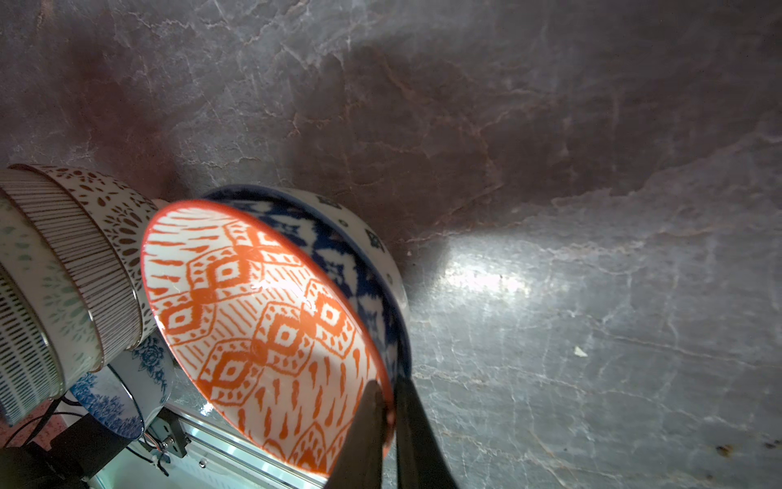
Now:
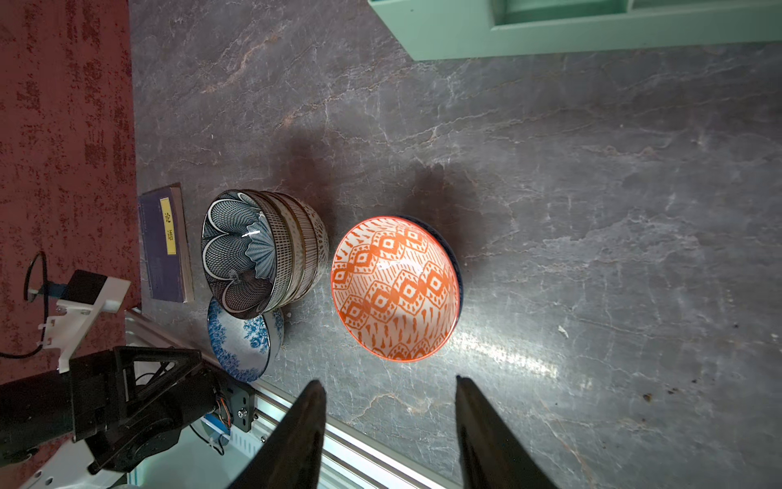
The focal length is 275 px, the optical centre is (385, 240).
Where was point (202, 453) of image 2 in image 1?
[150, 471]
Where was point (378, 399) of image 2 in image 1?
hidden
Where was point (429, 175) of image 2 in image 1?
[317, 86]
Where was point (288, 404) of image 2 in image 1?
[222, 431]
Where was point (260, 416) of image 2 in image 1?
[194, 440]
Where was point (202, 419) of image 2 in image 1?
[132, 445]
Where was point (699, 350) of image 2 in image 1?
out of view
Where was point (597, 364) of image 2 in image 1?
[640, 402]
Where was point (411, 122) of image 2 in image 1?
out of view
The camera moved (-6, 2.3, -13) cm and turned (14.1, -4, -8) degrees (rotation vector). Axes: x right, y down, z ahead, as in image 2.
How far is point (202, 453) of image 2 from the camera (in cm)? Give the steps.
Match in image 1: (150, 471)
Lens distortion: small, but non-square pixels can throw off triangulation
Depth by eye ≈ 50.6 cm
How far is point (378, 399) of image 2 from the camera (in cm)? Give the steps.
Match in image 1: hidden, so can't triangulate
Depth by eye ≈ 33.1 cm
